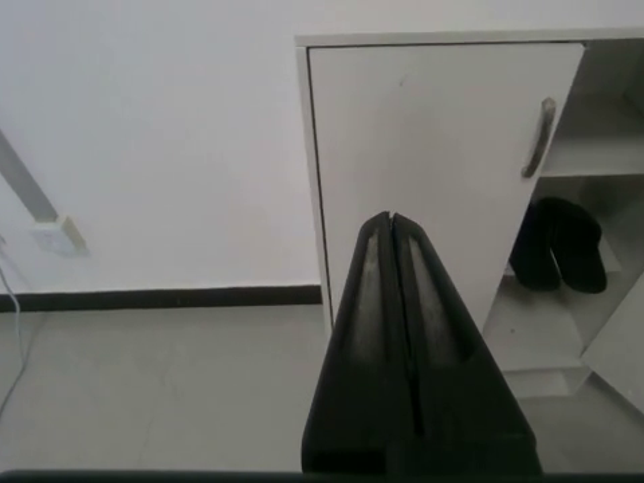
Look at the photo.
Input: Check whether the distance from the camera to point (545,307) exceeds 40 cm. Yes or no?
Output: yes
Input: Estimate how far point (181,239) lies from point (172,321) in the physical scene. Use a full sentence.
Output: The distance of point (172,321) from point (181,239) is about 23.0 cm.
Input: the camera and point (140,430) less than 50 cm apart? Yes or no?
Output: no
